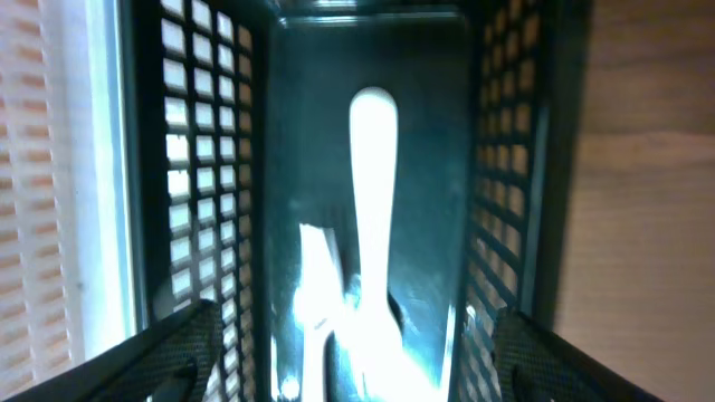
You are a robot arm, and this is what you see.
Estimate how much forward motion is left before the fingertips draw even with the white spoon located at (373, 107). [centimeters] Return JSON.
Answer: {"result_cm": 10.3}
